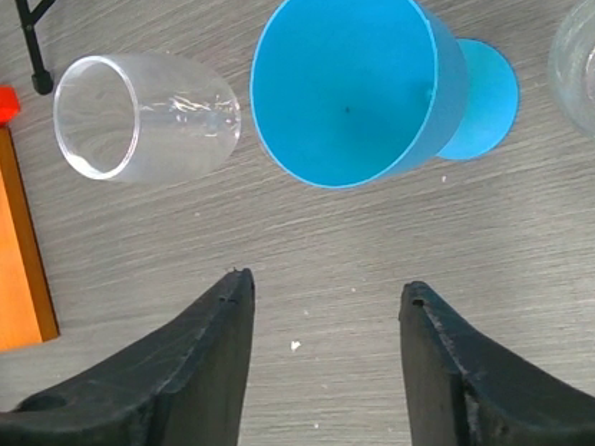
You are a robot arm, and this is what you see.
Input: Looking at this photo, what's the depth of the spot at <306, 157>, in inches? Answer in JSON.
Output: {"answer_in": 10.7}
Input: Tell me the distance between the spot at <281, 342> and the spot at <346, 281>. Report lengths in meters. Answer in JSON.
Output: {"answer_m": 0.077}
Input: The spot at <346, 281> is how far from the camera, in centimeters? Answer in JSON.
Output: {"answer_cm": 44.0}
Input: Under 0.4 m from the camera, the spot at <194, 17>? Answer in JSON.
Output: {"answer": false}
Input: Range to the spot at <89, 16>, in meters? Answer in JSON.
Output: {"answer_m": 0.547}
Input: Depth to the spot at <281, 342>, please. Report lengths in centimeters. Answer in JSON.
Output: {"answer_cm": 47.7}
